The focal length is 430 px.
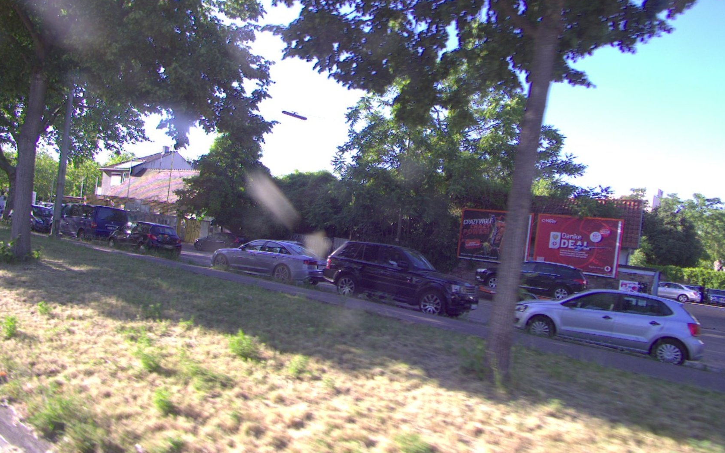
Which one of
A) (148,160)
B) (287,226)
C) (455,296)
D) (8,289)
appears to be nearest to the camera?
(8,289)

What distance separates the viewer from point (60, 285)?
7.69 m

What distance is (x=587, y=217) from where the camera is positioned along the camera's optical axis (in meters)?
21.0

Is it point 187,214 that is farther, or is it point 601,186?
point 187,214

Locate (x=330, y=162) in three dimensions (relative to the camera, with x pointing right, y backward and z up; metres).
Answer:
(-2.00, -26.90, 3.85)

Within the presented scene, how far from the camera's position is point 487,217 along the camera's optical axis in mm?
23298

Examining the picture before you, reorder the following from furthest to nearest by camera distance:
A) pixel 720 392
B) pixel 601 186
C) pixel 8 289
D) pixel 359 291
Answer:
1. pixel 601 186
2. pixel 359 291
3. pixel 8 289
4. pixel 720 392

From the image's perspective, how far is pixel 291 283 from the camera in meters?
13.3

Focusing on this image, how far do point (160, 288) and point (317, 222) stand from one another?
22.6 meters

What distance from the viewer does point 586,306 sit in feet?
30.9

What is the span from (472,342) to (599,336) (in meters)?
4.09

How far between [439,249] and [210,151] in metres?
21.6

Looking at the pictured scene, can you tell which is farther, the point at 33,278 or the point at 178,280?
the point at 178,280

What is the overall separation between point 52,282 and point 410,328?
6661mm

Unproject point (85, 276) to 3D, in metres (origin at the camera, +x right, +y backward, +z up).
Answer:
(-5.84, -8.98, -1.02)

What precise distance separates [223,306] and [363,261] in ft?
18.3

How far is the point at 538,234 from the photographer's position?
2188 cm

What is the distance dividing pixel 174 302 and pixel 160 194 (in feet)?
129

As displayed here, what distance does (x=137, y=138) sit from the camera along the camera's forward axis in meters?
27.1

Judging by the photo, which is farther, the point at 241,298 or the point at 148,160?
the point at 148,160

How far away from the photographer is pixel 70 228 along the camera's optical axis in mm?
21449

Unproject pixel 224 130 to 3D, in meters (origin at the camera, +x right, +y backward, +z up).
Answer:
(-3.02, -9.48, 2.02)

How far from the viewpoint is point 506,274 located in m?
4.65
